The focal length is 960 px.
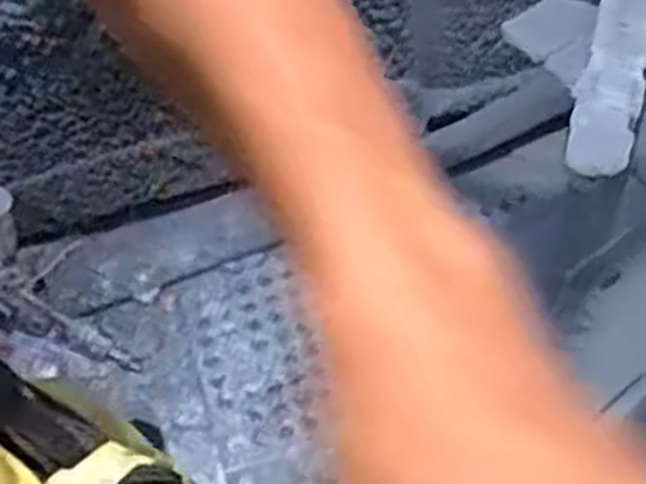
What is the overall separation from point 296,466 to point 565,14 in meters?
0.789

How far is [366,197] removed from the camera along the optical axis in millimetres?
240

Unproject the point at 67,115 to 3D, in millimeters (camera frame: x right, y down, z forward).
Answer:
(-371, -189, 1476)

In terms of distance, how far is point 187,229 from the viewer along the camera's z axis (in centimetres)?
169.2

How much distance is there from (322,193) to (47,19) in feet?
3.596

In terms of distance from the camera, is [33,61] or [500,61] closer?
[33,61]

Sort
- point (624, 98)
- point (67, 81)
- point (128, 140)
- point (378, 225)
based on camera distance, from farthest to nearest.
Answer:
point (128, 140) > point (67, 81) > point (624, 98) > point (378, 225)

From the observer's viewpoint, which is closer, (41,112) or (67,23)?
(67,23)

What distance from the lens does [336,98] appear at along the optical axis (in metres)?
0.266

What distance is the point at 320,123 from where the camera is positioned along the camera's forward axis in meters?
0.251

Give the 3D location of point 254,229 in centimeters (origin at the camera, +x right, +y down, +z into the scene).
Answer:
(-11.2, -2.2, 165.5)

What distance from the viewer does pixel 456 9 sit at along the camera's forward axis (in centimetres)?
152.4

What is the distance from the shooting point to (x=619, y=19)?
844mm

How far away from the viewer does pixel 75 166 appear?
5.183 feet

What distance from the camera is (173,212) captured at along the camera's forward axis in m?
1.698

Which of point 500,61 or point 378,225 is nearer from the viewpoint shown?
point 378,225

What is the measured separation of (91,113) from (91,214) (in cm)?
24.1

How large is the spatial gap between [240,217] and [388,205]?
1.432 metres

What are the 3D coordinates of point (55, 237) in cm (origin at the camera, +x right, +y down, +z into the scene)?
(-44.1, -1.3, 170.3)

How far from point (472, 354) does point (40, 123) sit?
4.441 ft

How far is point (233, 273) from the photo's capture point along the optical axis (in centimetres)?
162.4

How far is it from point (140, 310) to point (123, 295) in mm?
44

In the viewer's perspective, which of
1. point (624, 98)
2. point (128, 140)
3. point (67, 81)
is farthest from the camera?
point (128, 140)
